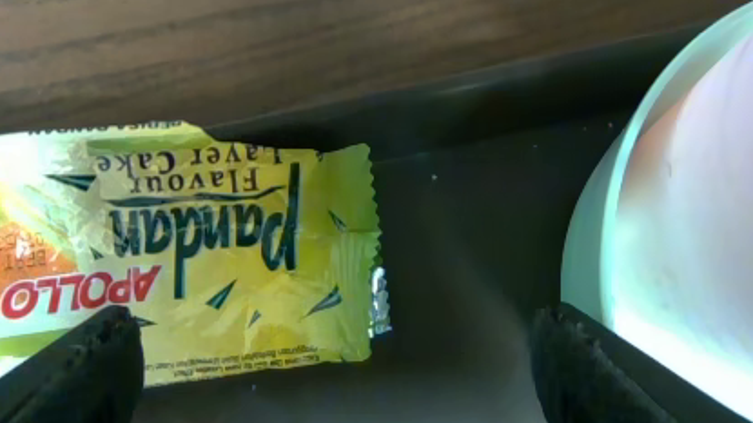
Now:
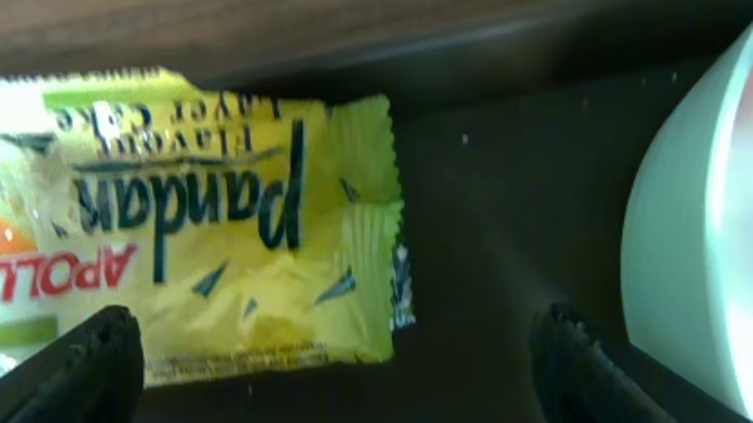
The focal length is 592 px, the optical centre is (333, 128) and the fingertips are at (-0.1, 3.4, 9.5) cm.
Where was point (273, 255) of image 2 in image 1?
[274, 274]
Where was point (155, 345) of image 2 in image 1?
[175, 349]
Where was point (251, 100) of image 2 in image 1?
[257, 148]
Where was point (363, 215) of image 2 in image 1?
[348, 241]
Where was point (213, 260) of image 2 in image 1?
[224, 278]
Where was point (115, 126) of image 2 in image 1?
[144, 167]
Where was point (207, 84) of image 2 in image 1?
[221, 133]
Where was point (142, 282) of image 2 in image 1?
[165, 296]
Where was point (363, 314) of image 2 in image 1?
[347, 323]
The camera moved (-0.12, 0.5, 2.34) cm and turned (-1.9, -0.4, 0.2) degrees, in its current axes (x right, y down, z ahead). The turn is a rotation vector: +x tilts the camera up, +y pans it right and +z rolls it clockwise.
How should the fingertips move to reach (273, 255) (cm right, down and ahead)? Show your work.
Same point in image 1: (274, 274)
Lens distortion: small
Corrected for the turn = (274, 274) rotated by (1.9, 0.4, -0.2) degrees = (279, 253)
Parallax in x = 279 - 273 = 6 px, too small to triangulate
Depth by eye ≈ 11.0 cm
Right of the camera = (x - centre x) × depth / focal length = (273 - 333) × 11.0 / 592 = -1.1 cm
Down from the camera = (y - centre y) × depth / focal length = (255 - 128) × 11.0 / 592 = 2.4 cm
From the fingertips = (right, down, depth) - fingertips = (-1.1, 2.4, 11.0) - (-0.1, 3.4, 9.5) = (-1.0, -1.0, 1.5) cm
If I closed now, would that point be between the fingertips? no
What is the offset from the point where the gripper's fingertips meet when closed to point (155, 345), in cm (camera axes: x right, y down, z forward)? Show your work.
Same point in image 1: (175, 349)
Lens distortion: small
Corrected for the turn = (175, 349) rotated by (1.9, 0.4, -0.2) degrees = (182, 327)
Parallax in x = 182 - 155 = 27 px
Pixels from centre = 182 - 333 = -151 px
Depth = (focal length × move right - pixels from centre × move ahead) / parallax = (592 × (-0.12) - (-151) × 2.34) / 27 = (-71.04 - (-353.34)) / 27 = 282.3 / 27 = 10.5 cm
Right of the camera = (x - centre x) × depth / focal length = (155 - 333) × 10.5 / 592 = -3.2 cm
Down from the camera = (y - centre y) × depth / focal length = (345 - 128) × 10.5 / 592 = 3.8 cm
From the fingertips = (right, down, depth) - fingertips = (-3.2, 3.8, 10.5) - (-0.1, 3.4, 9.5) = (-3.1, 0.4, 1.0) cm
If I closed now, would that point be between the fingertips? maybe
